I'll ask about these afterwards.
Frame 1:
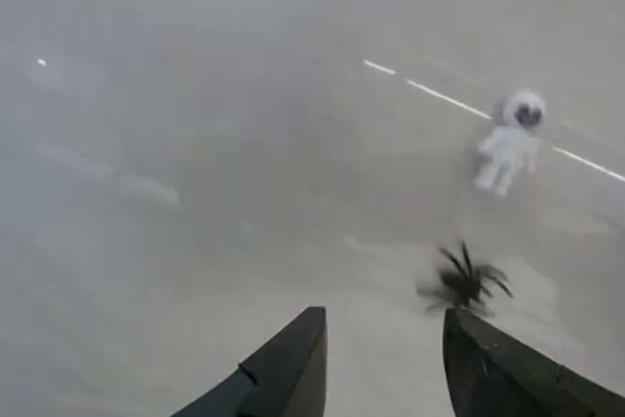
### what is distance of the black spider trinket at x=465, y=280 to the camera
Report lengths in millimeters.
Its depth is about 182 millimeters.

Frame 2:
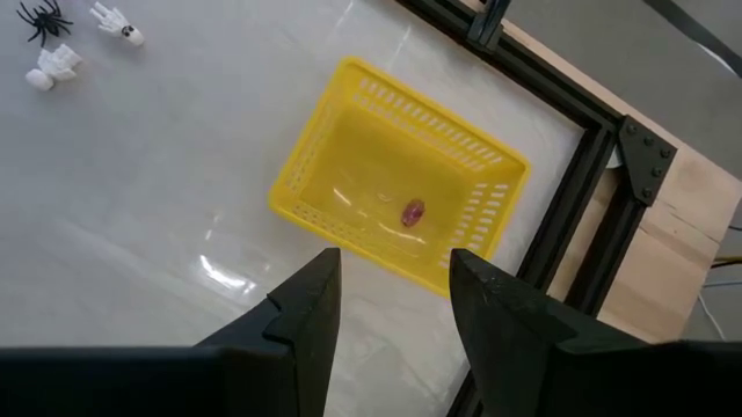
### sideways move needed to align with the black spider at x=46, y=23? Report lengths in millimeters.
Best guess: 235 millimeters to the left.

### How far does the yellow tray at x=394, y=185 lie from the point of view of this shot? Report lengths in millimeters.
Somewhere near 305 millimeters.

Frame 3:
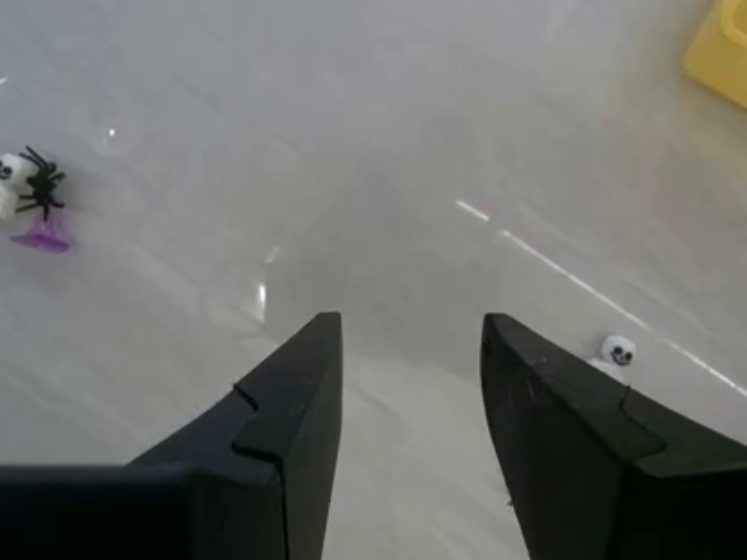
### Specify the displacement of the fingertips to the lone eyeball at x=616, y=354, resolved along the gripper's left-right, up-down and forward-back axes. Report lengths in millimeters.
Looks like 94 millimeters to the right, 73 millimeters down and 121 millimeters forward.

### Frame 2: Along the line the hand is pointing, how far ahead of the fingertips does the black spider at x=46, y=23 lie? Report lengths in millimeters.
Looks like 192 millimeters.

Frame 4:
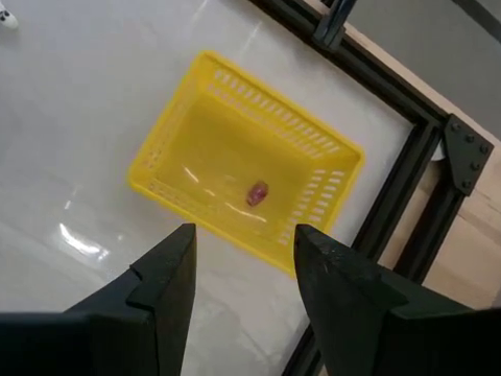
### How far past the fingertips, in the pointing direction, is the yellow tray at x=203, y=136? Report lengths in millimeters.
Roughly 197 millimeters.

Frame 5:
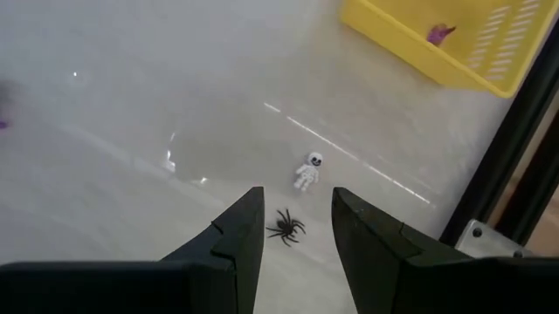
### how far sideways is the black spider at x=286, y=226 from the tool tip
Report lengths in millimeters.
Probably 4 millimeters to the left.

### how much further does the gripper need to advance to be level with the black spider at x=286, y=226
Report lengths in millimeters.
Approximately 123 millimeters.

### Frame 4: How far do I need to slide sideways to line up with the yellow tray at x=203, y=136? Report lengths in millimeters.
27 millimeters to the left, more or less.

